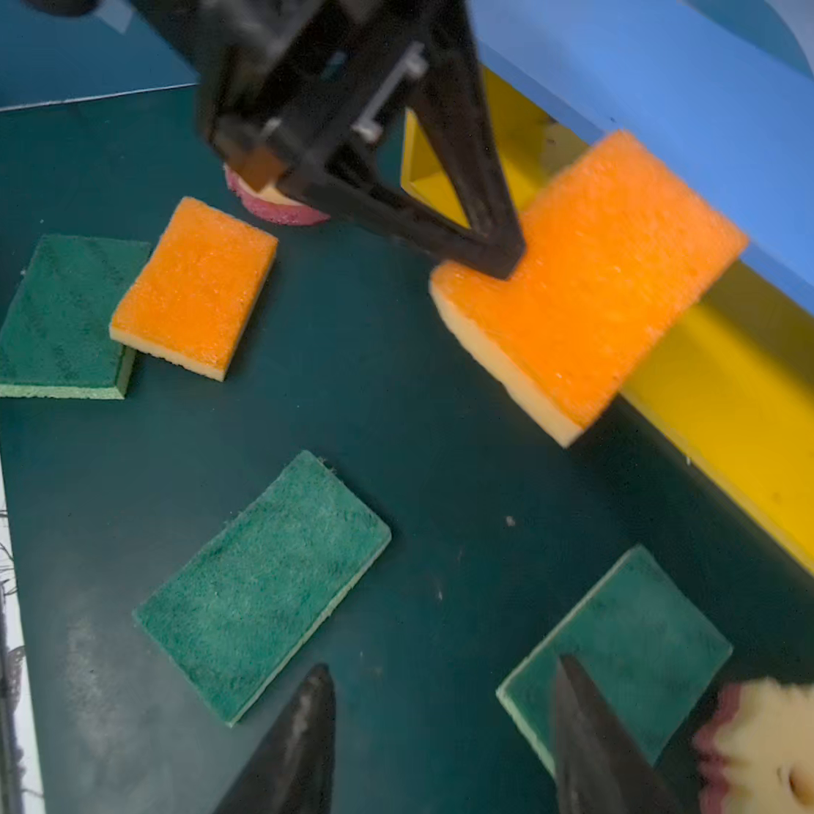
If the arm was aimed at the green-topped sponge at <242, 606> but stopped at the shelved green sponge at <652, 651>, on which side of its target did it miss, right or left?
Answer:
Right
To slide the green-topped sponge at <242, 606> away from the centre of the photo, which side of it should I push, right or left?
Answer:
Right
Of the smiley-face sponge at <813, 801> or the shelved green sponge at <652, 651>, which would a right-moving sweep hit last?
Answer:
The smiley-face sponge
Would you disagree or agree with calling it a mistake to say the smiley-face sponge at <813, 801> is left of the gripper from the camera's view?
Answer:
Agree
